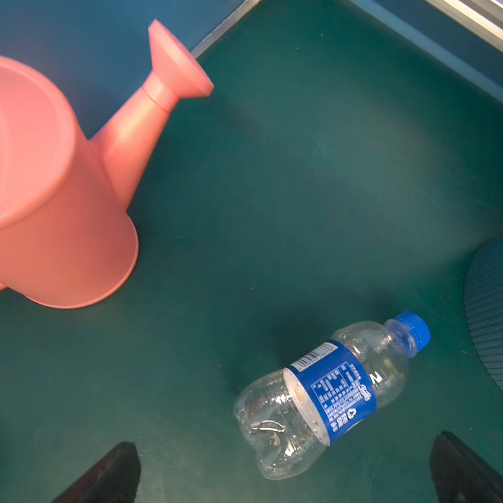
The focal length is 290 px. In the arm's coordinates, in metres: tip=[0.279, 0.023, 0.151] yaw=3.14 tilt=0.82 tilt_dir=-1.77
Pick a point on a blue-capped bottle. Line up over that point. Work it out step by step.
Blue-capped bottle: at (296, 410)
Going straight down, the gripper lands at: (247, 427)
Gap right in the picture ≈ 0.030 m
Gap up in the picture ≈ 0.009 m
Picture right, in the arm's axes = (cos(yaw), sin(yaw)) = (cos(3.14), sin(3.14)) = (-1.000, 0.002)
Picture up, in the arm's axes = (-sin(yaw), cos(yaw)) = (-0.002, -1.000)
Move = gap right × picture right + gap up × picture up = 0.030 × (-1.000, 0.002) + 0.009 × (-0.002, -1.000) = (-0.030, -0.009) m
Goal = tip + move = (0.279, 0.023) + (-0.030, -0.009) = (0.249, 0.014) m
Length of the move = √((-0.030)² + (-0.009)²) = 0.031 m
Lined up before the move (within 0.02 m)? 0.031 ≥ 0.02, so no
